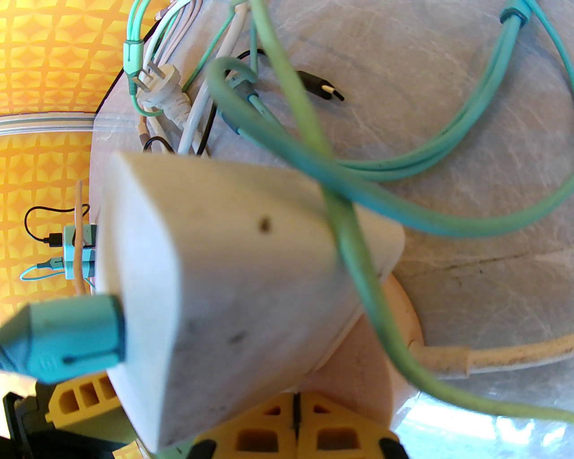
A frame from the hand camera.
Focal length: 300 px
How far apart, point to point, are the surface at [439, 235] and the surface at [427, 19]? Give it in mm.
Approximately 79 millimeters
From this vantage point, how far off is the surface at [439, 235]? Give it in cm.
Approximately 8.6 centimeters
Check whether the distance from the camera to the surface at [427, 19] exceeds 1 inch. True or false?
True
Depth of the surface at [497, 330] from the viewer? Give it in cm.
Approximately 7.4 centimeters
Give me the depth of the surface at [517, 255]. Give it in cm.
Approximately 6.9 centimeters
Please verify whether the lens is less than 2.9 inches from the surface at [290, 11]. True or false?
False
